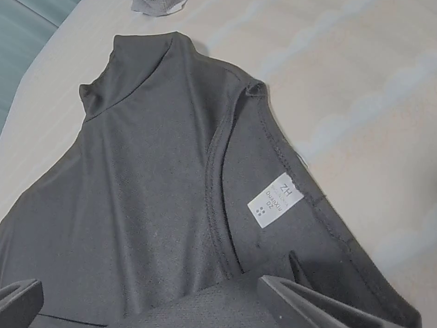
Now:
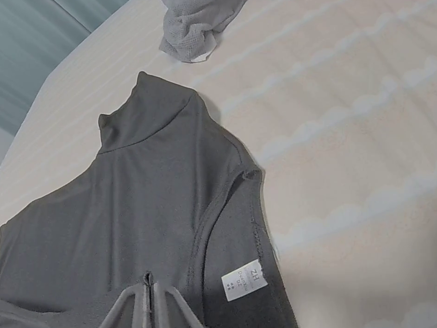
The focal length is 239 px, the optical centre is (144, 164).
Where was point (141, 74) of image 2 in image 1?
[117, 37]
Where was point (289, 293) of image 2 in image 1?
[331, 199]
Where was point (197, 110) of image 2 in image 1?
[182, 48]
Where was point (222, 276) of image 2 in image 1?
[248, 203]
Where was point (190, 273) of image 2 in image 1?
[209, 210]
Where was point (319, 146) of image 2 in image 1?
[319, 48]
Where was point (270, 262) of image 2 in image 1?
[299, 171]
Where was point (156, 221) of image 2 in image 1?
[158, 167]
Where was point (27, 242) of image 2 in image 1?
[23, 235]
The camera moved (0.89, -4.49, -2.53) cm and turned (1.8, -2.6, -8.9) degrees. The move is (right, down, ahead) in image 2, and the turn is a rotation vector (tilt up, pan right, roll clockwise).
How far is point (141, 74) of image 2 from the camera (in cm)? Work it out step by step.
Same point in image 1: (117, 37)
Lens distortion: too large to triangulate
Estimated depth ≈ 40.0 cm
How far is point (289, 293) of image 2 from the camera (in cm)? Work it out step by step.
Same point in image 1: (331, 199)
Lens distortion: too large to triangulate
Estimated depth ≈ 13.1 cm
